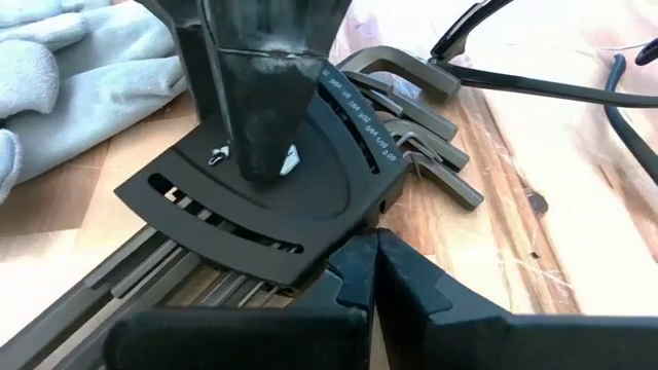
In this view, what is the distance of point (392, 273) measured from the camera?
7.7cm

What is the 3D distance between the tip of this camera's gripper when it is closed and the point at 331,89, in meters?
0.054

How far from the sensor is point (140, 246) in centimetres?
9.5

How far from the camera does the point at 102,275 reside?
0.092m

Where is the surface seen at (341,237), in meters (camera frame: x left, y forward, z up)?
(-0.003, 0.093, -0.014)

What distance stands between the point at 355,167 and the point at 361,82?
5.1 cm

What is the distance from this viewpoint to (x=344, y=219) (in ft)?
0.311

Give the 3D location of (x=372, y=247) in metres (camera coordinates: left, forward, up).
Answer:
(-0.011, 0.089, -0.016)

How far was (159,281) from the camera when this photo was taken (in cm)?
9.3

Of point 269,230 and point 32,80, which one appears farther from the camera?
point 32,80

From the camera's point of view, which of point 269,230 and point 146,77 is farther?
point 146,77

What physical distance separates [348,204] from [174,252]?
0.172 feet

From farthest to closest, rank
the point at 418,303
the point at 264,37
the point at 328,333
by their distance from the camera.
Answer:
the point at 264,37
the point at 418,303
the point at 328,333

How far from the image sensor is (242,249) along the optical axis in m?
0.089

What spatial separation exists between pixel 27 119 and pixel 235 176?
93 mm

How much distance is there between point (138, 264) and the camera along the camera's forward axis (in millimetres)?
95

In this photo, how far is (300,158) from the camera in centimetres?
10.5

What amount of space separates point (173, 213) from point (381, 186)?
0.199 ft

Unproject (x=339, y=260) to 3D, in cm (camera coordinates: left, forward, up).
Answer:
(-0.2, 8.0, -1.7)

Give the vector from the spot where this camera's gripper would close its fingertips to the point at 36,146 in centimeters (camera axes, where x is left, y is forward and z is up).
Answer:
(12.1, 1.4, 3.5)

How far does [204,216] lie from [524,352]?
0.274 ft

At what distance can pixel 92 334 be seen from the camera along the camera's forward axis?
0.088m

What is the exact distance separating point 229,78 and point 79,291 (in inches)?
2.82

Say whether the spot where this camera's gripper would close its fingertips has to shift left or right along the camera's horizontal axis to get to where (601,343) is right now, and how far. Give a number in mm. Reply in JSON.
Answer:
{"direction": "right", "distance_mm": 18}

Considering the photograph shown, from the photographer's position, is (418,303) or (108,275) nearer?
(418,303)

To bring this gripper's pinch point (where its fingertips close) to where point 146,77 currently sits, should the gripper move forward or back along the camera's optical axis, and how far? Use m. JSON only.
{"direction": "forward", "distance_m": 0.027}

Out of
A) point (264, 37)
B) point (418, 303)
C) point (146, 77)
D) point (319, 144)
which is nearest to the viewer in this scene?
point (418, 303)
